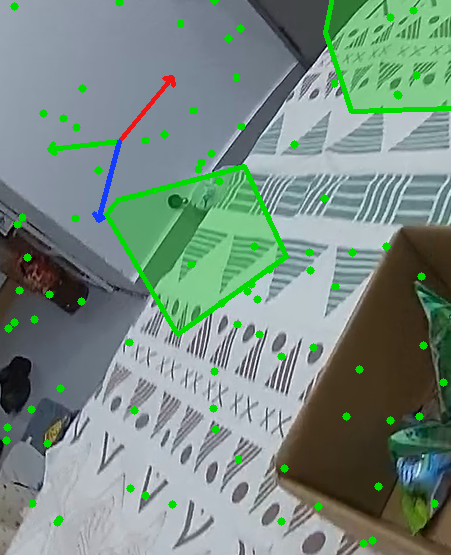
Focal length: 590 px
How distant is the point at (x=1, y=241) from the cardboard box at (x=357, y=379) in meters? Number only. 1.8
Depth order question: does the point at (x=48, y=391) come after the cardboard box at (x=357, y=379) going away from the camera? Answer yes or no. Yes.
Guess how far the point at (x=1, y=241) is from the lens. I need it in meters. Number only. 1.9
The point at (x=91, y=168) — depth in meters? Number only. 1.6
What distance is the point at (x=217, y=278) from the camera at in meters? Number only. 0.6
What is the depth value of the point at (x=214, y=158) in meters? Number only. 1.8
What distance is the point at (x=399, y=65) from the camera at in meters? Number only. 0.6
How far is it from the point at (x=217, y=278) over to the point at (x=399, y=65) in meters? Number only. 0.3
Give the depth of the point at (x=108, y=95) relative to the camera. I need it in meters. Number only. 1.6
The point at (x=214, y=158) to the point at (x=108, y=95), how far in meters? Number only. 0.4
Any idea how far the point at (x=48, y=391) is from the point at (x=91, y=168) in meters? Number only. 0.7
